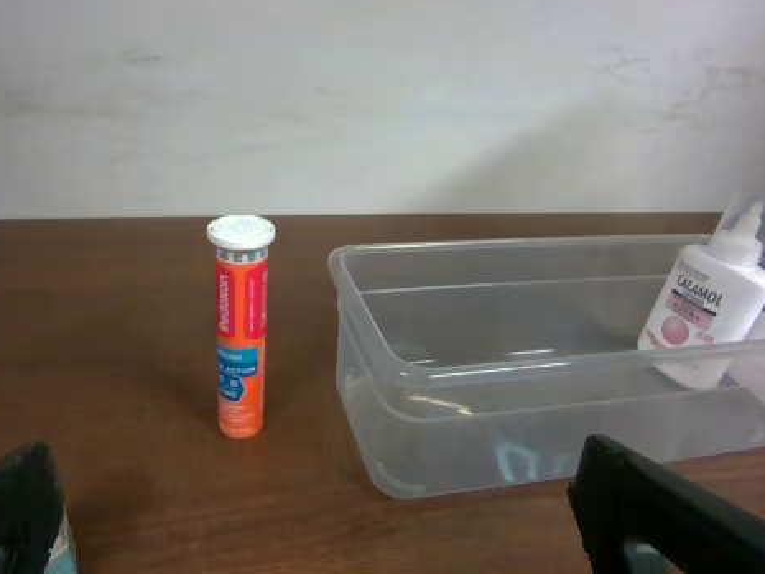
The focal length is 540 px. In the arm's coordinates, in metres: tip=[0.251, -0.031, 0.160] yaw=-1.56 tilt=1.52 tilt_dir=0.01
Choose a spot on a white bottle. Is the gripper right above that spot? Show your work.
White bottle: pixel (718, 288)
Where the gripper would land: below the picture
Gap right in the picture: about 0.281 m
Gap up in the picture: about 0.253 m
Picture right, in the arm's axes = (cos(yaw), sin(yaw)) = (cos(-1.56), sin(-1.56)) = (0.011, -1.000)
Picture up, in the arm's axes = (-sin(yaw), cos(yaw)) = (1.000, 0.011)
Move = gap right * picture right + gap up * picture up = 0.281 * (0.011, -1.000) + 0.253 * (1.000, 0.011) = (0.256, -0.278) m
New position = tip + move = (0.251, -0.031) + (0.256, -0.278) = (0.507, -0.309) m
Distance to move = sqrt(0.256^2 + (-0.278)^2) = 0.378 m
Lined up (within 0.02 m)? 0.378 >= 0.02, so no
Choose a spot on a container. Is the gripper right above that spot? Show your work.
Container: pixel (494, 369)
Where the gripper would land: below the picture
Gap right in the picture: about 0.087 m
Gap up in the picture: about 0.135 m
Picture right, in the arm's axes = (cos(yaw), sin(yaw)) = (cos(-1.56), sin(-1.56)) = (0.011, -1.000)
Picture up, in the arm's axes = (-sin(yaw), cos(yaw)) = (1.000, 0.011)
Move = gap right * picture right + gap up * picture up = 0.087 * (0.011, -1.000) + 0.135 * (1.000, 0.011) = (0.136, -0.086) m
New position = tip + move = (0.251, -0.031) + (0.136, -0.086) = (0.387, -0.117) m
Distance to move = sqrt(0.136^2 + (-0.086)^2) = 0.161 m
Lined up (within 0.02 m)? 0.161 >= 0.02, so no
